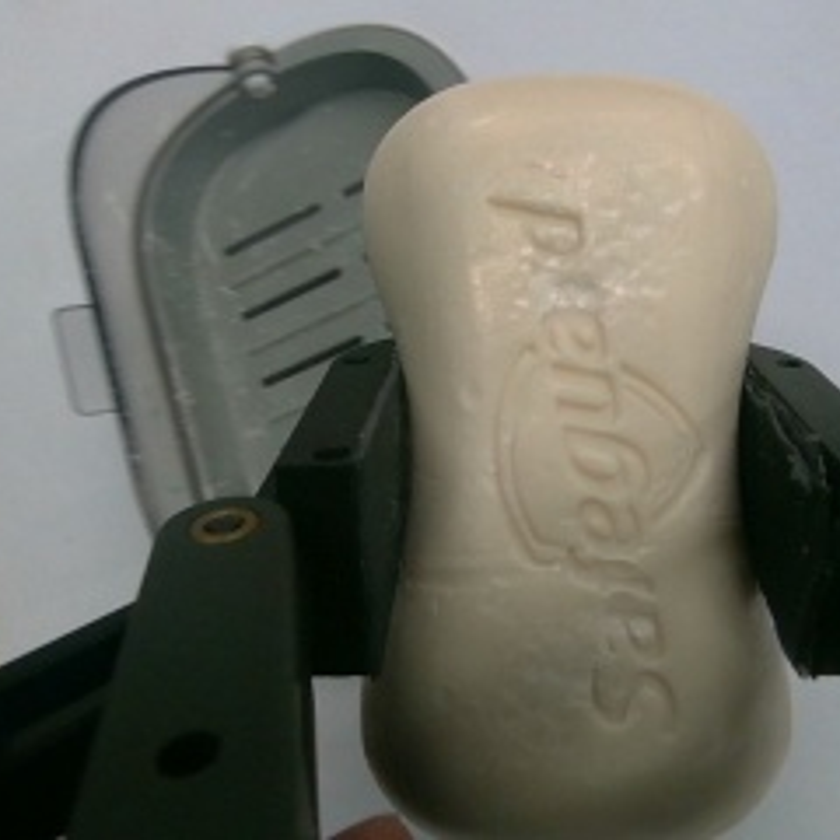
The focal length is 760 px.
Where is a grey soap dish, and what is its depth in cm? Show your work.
Position in the image: (222, 148)
Opposite edges: (151, 519), (286, 48)
Span in pixels = √((286 - 151)² + (519 - 48)²) = 490 px
Physical span ≈ 10.1 cm
Distance = focal length · physical span / span in pixels = 760 · 10.1 / 490 = 15.7 cm
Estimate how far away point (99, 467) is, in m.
0.194
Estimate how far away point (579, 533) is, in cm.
7.9
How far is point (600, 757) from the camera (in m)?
0.076
